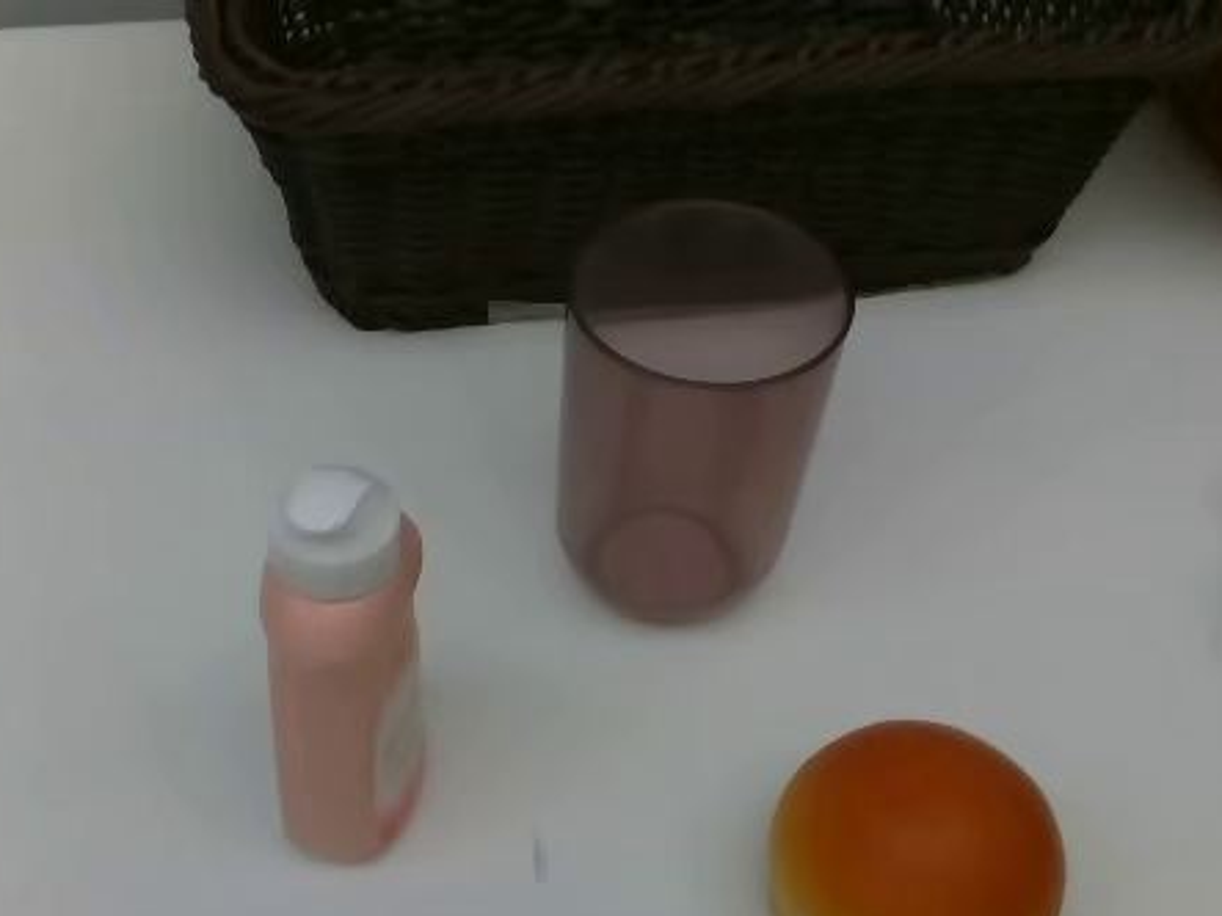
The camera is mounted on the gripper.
> For the pink bottle, is its width over 2 inches? True or false?
false
> Give me the depth of the pink bottle. Tell me briefly.
Looks like 13.8 inches.
